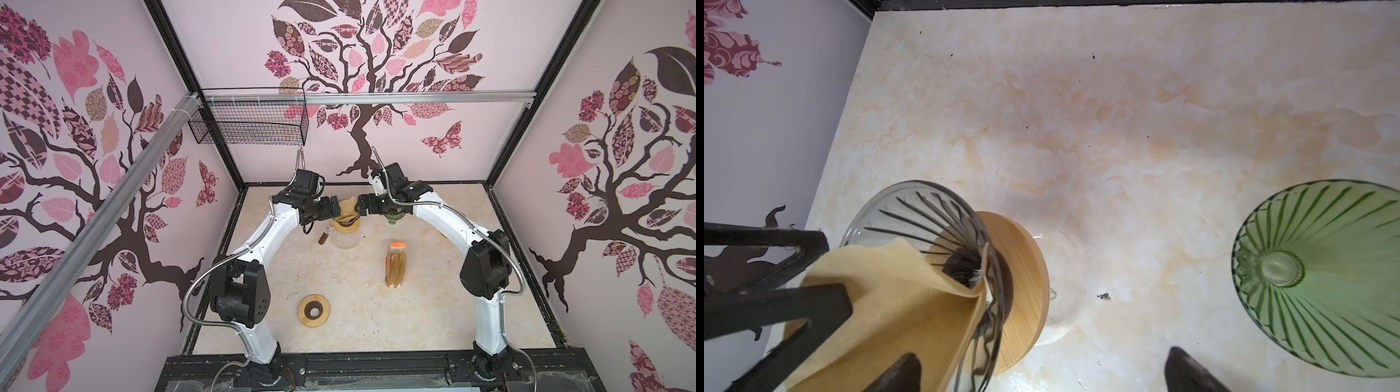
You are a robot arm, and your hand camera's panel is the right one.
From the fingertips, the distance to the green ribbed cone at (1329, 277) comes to 23 cm.
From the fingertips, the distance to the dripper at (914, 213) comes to 10 cm.
